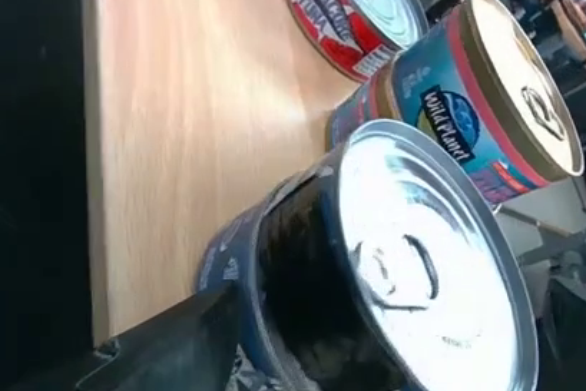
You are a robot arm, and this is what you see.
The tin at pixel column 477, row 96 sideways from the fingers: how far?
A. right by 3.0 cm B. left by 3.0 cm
A. right by 3.0 cm
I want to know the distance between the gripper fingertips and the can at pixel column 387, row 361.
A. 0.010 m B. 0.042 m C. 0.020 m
C. 0.020 m
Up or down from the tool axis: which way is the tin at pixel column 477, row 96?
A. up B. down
A. up
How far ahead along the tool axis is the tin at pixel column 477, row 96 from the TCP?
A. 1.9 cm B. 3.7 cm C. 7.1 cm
C. 7.1 cm
